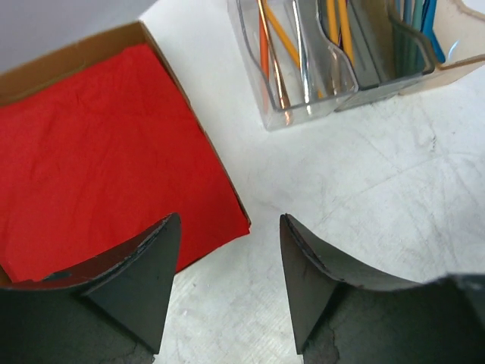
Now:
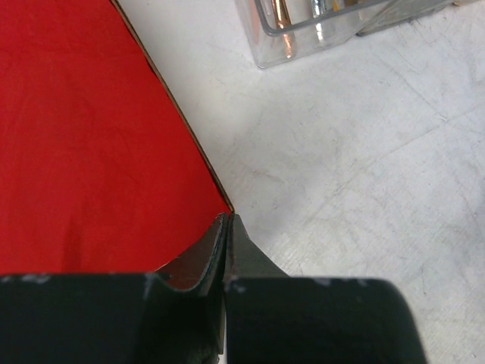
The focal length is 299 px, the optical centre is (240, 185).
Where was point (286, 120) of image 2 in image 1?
[285, 166]
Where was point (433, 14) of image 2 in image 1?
[386, 100]
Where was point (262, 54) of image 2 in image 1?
[270, 122]
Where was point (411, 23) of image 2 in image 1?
[371, 104]
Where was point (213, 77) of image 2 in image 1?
[234, 135]
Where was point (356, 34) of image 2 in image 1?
[334, 110]
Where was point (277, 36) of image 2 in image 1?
[281, 112]
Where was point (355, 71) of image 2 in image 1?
[334, 135]
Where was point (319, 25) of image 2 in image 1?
[309, 106]
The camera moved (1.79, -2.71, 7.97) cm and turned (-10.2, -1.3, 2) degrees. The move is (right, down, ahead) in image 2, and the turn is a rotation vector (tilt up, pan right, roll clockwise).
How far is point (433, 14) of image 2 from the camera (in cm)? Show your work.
Match in image 1: (386, 100)
Lens distortion: small
Corrected for the turn = (386, 100) rotated by (10.2, 1.3, -2) degrees = (401, 31)
Shift in x = 401 - 433 = -32 px
Pixels from centre = 401 - 240 = 161 px
Depth = (focal length × move right - pixels from centre × move ahead) / shift = (299 × 1.79 - 161 × 7.97) / (-32) = (535.21 - 1283.17) / (-32) = -747.96 / (-32) = 23.4 cm
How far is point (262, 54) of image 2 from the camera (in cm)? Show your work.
Match in image 1: (270, 122)
Lens distortion: small
Corrected for the turn = (270, 122) rotated by (10.2, 1.3, -2) degrees = (275, 62)
Shift in x = 275 - 262 = 13 px
Pixels from centre = 275 - 240 = 35 px
Depth = (focal length × move right - pixels from centre × move ahead) / shift = (299 × 1.79 - 35 × 7.97) / 13 = (535.21 - 278.95) / 13 = 256.26 / 13 = 19.7 cm
